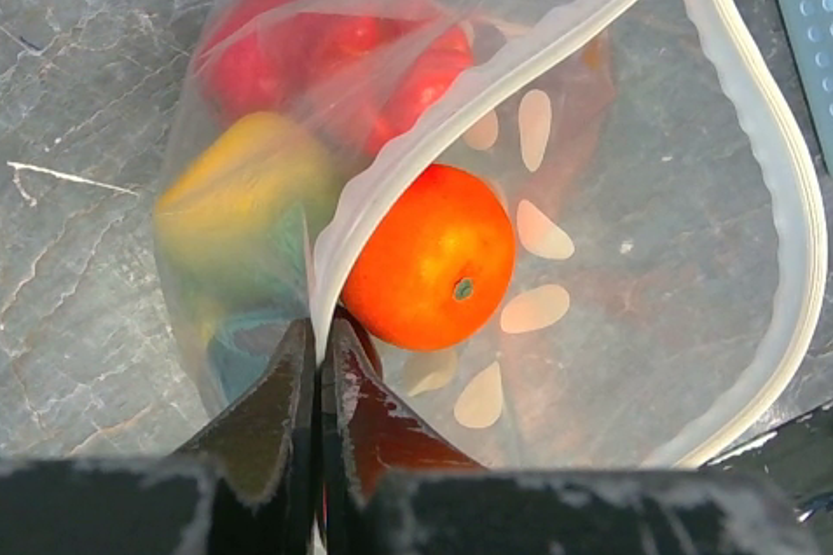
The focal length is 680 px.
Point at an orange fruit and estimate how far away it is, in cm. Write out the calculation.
Pixel: (430, 274)
Edges: (385, 340), (490, 190)
Apparent size = √((490 − 385)² + (340 − 190)²) = 183 px
Physical size ≈ 7.5 cm
Depth = focal length × physical size / apparent size = 680 × 7.5 / 183 = 27.9 cm
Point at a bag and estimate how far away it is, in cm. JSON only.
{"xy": [624, 138], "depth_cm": 37.9}
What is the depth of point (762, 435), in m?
0.422
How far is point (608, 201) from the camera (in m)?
0.382
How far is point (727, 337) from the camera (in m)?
0.403
